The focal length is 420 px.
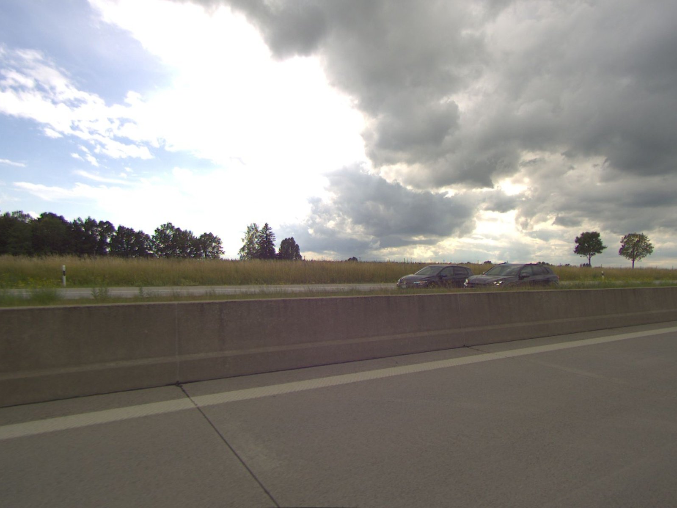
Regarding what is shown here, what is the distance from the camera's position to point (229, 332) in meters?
5.20

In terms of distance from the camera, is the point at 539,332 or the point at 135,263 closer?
the point at 539,332

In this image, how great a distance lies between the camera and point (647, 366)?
6.15 meters

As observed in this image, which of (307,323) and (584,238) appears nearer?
(307,323)

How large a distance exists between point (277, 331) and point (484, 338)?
4218 millimetres

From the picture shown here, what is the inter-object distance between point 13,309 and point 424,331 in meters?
5.66

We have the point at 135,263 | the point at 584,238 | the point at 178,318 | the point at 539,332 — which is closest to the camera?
the point at 178,318

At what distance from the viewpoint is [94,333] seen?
14.4ft

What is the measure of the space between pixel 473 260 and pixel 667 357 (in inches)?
1479

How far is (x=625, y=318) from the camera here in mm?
10982

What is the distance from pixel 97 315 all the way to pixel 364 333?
3.65 m

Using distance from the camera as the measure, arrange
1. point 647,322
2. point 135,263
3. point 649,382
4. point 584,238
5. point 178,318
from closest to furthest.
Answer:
point 178,318 → point 649,382 → point 647,322 → point 135,263 → point 584,238

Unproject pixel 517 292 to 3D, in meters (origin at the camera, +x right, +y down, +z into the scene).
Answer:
(3.64, 0.76, 8.72)

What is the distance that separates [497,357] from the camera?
6.41m

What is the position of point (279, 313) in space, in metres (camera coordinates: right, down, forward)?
(-0.82, 0.79, 5.66)

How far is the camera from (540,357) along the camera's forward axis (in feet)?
21.3

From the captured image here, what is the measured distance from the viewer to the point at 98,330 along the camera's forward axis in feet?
14.5

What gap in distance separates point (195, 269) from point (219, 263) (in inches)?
88.8

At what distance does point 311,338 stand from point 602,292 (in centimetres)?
834

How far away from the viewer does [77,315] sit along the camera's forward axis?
14.2 feet

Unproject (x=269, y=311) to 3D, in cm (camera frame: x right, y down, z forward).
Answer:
(-93, 75, 555)

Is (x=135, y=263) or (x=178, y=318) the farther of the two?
(x=135, y=263)

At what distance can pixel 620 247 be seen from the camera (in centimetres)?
7931
